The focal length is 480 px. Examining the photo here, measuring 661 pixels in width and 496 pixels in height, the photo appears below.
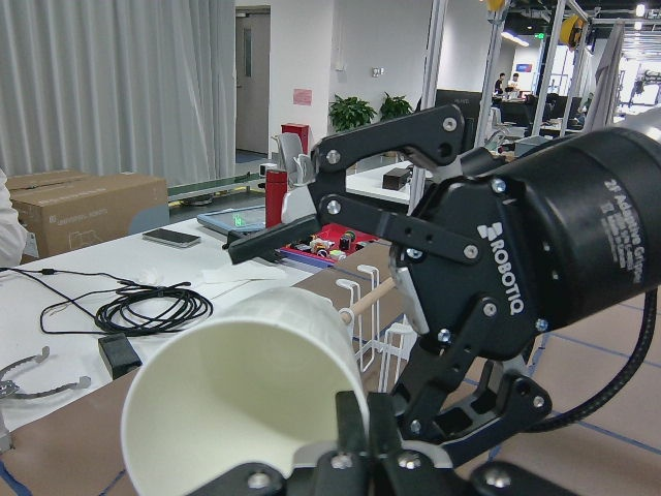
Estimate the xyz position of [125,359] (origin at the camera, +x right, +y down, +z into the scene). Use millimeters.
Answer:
(-342, 180, 789)

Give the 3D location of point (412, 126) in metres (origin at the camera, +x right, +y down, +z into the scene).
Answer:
(0.031, -0.048, 0.185)

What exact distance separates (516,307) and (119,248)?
1.311 metres

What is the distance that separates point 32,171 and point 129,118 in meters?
0.855

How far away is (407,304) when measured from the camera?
199mm

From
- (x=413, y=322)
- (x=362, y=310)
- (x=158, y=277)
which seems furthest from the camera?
(x=158, y=277)

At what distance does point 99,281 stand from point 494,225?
43.90 inches

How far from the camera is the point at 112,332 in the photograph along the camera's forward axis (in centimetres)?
90.7

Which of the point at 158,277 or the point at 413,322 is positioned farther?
the point at 158,277

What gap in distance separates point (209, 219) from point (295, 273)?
0.433 metres

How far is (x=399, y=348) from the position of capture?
0.757m

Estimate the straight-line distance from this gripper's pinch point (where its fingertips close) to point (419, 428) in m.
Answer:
0.047

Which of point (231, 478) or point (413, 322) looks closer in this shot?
point (231, 478)

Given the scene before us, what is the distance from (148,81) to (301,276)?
331.3 cm

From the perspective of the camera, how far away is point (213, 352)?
0.681 feet

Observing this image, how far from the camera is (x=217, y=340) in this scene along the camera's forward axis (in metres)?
0.209

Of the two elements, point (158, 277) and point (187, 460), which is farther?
point (158, 277)

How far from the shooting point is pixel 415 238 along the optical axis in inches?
7.29

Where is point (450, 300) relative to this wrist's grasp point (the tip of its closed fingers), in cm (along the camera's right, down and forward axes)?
(3.6, -3.7, 3.5)

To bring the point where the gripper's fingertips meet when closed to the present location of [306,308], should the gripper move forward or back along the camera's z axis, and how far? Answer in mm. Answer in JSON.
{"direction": "forward", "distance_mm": 29}

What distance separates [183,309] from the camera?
3.277ft

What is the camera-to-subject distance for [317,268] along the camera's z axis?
125.9 cm

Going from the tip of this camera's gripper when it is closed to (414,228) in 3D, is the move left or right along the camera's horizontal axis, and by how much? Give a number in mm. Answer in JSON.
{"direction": "right", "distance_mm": 19}

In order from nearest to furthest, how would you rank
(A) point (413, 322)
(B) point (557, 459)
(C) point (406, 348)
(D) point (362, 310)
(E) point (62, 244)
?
(A) point (413, 322)
(D) point (362, 310)
(B) point (557, 459)
(C) point (406, 348)
(E) point (62, 244)

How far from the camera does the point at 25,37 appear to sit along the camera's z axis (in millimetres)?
3069

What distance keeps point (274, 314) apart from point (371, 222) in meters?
0.052

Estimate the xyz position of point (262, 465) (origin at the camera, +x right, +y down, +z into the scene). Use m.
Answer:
(-0.016, 0.049, 0.109)
